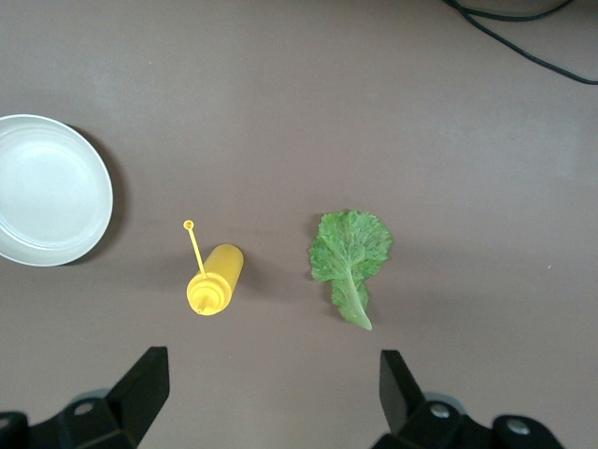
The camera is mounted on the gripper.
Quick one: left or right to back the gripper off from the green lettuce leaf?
Left.
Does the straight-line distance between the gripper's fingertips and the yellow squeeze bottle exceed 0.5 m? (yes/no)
No.
